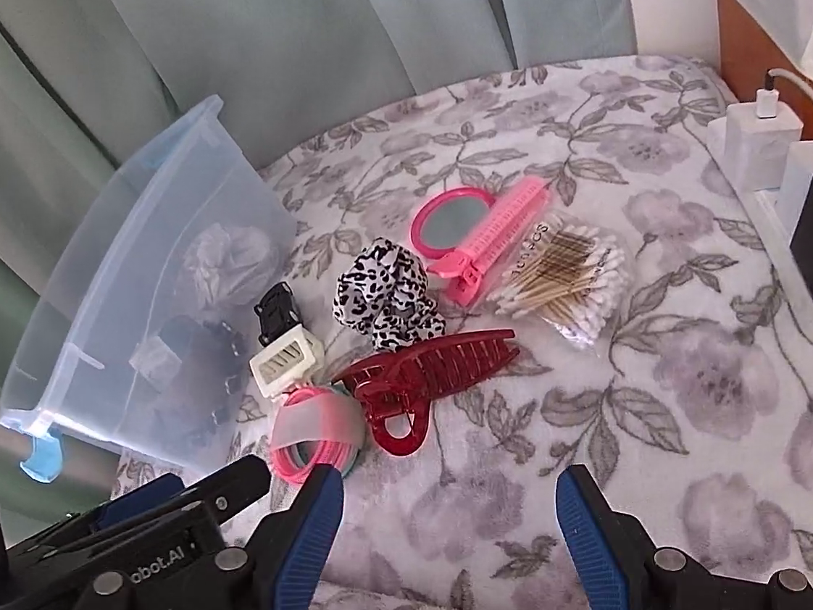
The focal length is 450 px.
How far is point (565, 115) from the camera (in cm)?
34.8
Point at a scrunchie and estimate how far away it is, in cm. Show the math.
Pixel: (382, 299)
Edges: (335, 316), (426, 280)
Size in pixels = sqrt((426 - 335)**2 + (316 - 280)**2) = 98 px
Actual size ~ 6.2 cm
Depth = focal length * actual size / size in pixels = 450 * 6.2 / 98 = 28.5 cm
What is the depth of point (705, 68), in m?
0.319
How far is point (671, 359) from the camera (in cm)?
22.0
